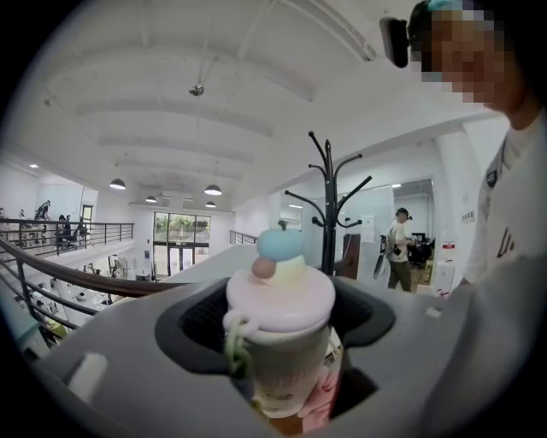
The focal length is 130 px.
Which one is less deep in the scene, the coat rack at pixel (329, 205) or the container at pixel (279, 329)?
the container

Is the point at (197, 175) at a shallower depth than the point at (346, 175)?
no

Which sits further from the lens, the point at (352, 119) or the point at (291, 141)?
the point at (291, 141)

Judging by depth only, is the point at (233, 270) nearer to the viewer than the point at (181, 180)?
yes

What is the distance between the camera and the point at (285, 154)? A rough figure will do.
about 2.4 m

